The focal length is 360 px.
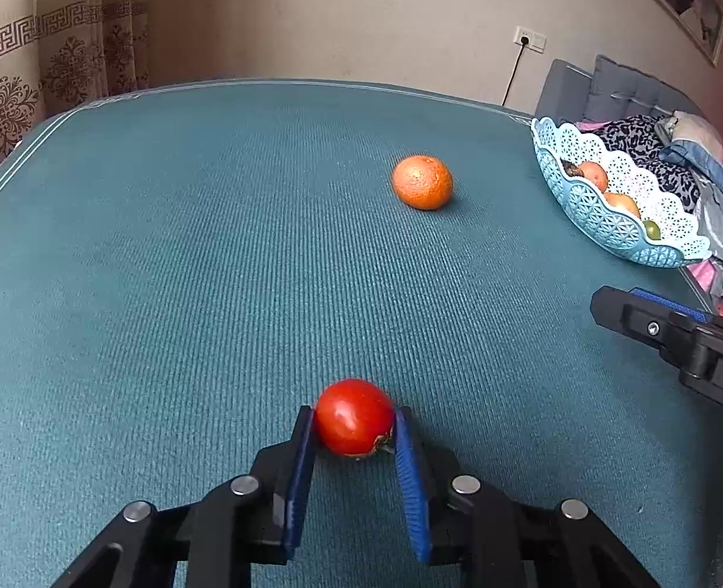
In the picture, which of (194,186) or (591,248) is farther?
(591,248)

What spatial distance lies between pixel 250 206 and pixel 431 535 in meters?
0.20

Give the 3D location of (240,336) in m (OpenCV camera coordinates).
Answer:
(-0.052, 0.017, 0.147)

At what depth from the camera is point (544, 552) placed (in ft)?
0.19

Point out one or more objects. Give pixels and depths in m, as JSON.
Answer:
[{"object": "small red tomato", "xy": [354, 407], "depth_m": 0.110}, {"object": "teal tablecloth", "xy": [181, 296], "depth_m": 0.154}, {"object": "pale blue lattice basket", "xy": [590, 208], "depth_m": 0.231}, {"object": "mandarin orange", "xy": [422, 182], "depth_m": 0.220}]

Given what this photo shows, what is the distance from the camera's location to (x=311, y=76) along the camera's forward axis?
1.22 metres

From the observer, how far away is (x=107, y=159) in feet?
0.75

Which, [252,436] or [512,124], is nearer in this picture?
[252,436]

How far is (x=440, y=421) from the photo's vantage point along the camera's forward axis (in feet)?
0.45

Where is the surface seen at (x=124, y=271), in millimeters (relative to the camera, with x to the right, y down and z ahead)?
(-122, -15, 158)

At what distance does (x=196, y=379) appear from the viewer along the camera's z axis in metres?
0.13

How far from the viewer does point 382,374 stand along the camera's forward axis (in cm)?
14.8

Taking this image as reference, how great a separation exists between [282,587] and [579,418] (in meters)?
0.15

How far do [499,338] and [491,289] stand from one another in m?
0.04

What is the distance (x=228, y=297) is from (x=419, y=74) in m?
1.50

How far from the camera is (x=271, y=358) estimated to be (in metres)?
0.14

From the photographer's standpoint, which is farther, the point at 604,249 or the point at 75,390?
the point at 604,249

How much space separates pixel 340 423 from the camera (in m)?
0.11
